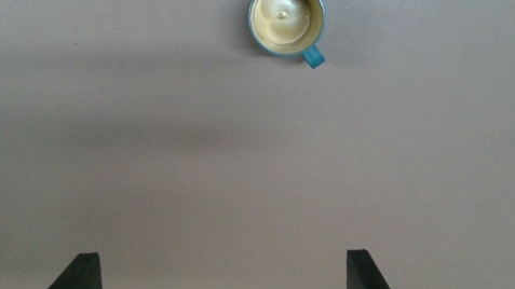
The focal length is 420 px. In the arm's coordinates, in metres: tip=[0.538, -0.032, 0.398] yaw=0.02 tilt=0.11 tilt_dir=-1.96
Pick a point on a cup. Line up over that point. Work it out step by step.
Cup: pixel (285, 21)
Where the gripper would land: (254, 85)
Gap right in the picture ≈ 0.041 m
Gap up in the picture ≈ 0.084 m
Picture right, in the arm's axes = (cos(yaw), sin(yaw)) = (cos(0.02), sin(0.02)) = (1.000, 0.020)
Picture up, in the arm's axes = (-sin(yaw), cos(yaw)) = (-0.020, 1.000)
Move = gap right * picture right + gap up * picture up = 0.041 * (1.000, 0.020) + 0.084 * (-0.020, 1.000) = (0.039, 0.085) m
Target = tip + move = (0.538, -0.032) + (0.039, 0.085) = (0.577, 0.053) m
Length of the move = sqrt(0.039^2 + 0.085^2) = 0.094 m
Lined up already (within 0.02 m)? 0.094 >= 0.02, so no
